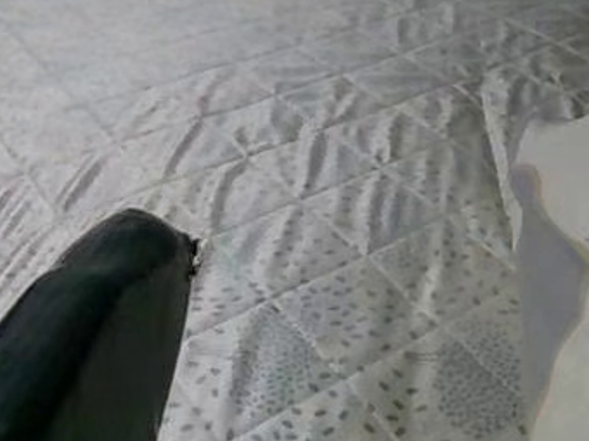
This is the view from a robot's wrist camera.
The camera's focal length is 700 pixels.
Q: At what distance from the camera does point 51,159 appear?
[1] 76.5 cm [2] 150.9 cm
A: 1
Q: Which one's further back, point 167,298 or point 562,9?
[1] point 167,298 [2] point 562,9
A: 2
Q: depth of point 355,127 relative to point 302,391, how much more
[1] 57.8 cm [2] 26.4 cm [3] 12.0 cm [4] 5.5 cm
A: 2
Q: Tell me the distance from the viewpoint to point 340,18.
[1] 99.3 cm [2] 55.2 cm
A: 1
